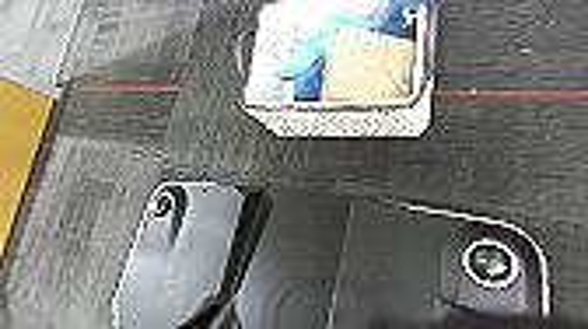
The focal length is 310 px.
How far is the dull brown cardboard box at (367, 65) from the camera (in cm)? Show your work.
Physical size ≈ 12.8 cm
Edge pixels: (367, 33), (367, 99)
Size in pixels = 99 - 33 = 66 px
Distance = focal length × physical size / size in pixels = 310 × 12.8 / 66 = 60.1 cm
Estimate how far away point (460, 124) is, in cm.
65.4
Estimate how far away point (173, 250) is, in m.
0.556
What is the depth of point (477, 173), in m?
0.619
